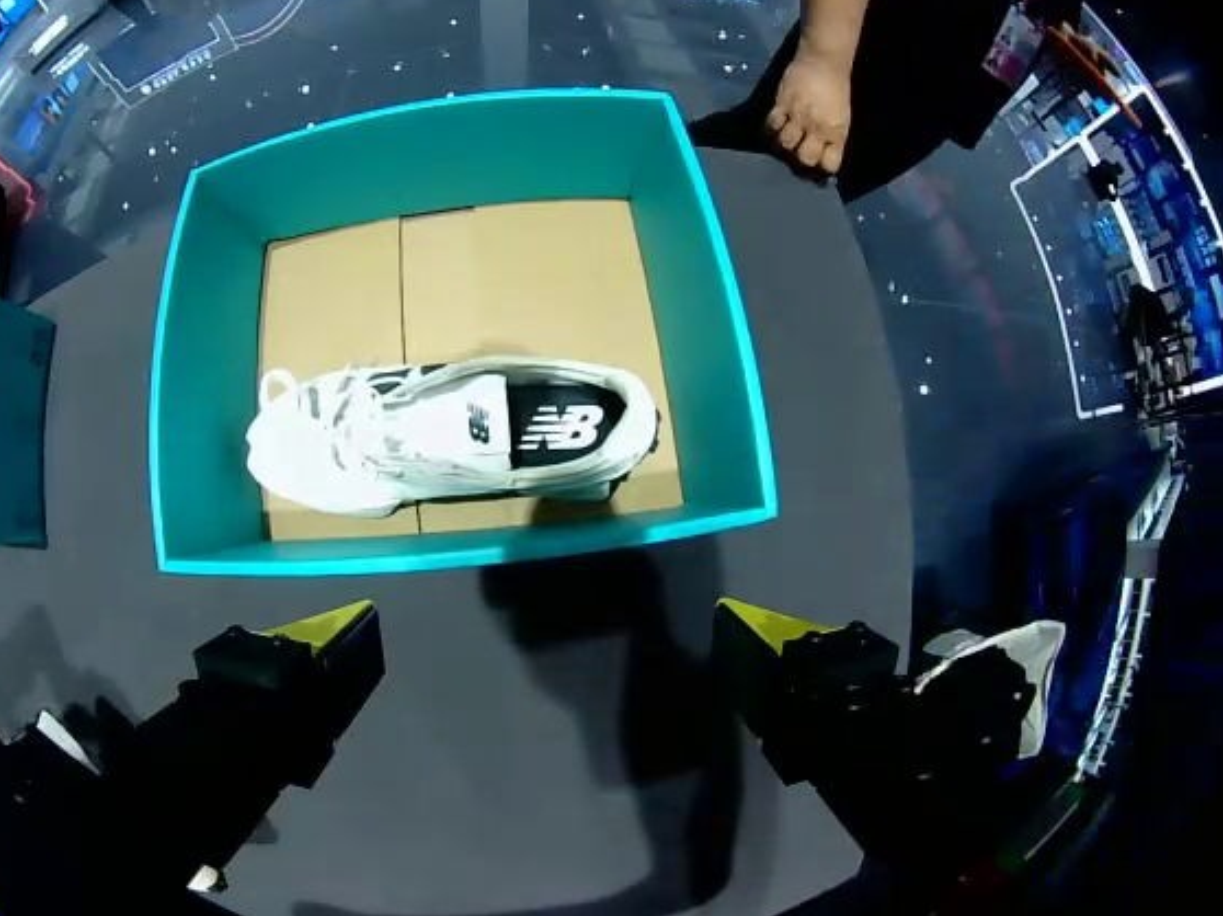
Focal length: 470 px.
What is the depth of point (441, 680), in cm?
34.2
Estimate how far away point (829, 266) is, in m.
0.406
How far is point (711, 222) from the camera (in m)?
0.249
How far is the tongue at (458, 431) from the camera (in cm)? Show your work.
Physical size ~ 4.5 cm
Opposite edges: (458, 382), (458, 461)
Size in the image = 461 - 382 = 79 px
Depth = focal length * physical size / size in the image = 470 * 4.5 / 79 = 26.8 cm
